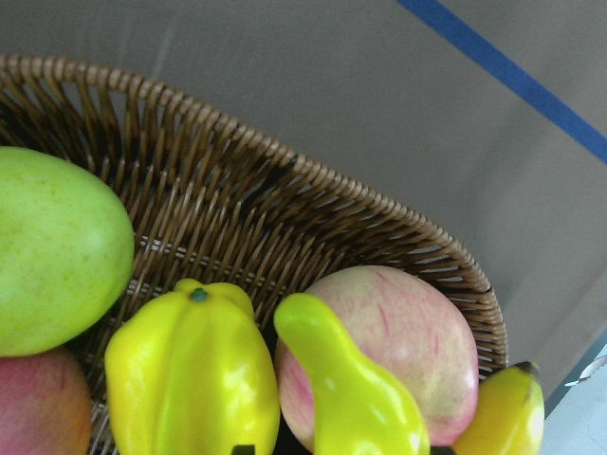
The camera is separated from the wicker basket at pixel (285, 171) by 16.0 centimeters.
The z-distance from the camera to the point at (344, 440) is 12.6 centimeters.
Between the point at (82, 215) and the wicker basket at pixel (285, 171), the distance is 7.0 centimeters.
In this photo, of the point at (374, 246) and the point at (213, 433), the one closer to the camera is the point at (213, 433).
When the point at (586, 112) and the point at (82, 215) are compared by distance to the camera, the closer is the point at (82, 215).
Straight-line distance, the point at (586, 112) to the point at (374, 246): 13.0 centimeters.
